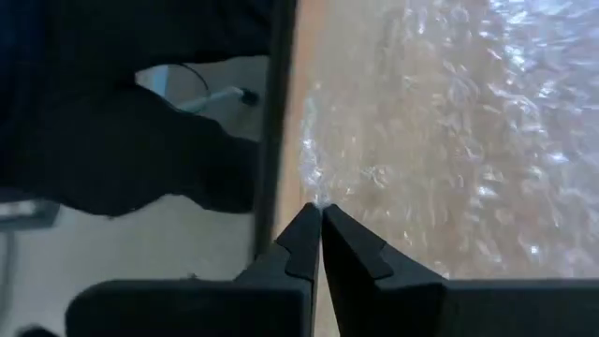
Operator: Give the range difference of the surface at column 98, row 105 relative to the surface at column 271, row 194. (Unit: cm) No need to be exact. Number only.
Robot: 15
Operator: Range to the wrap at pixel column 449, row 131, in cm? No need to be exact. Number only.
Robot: 17
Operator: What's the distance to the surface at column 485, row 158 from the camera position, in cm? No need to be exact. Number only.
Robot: 16
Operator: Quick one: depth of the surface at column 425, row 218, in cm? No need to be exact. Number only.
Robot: 17
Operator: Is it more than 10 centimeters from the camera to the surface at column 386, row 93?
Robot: yes
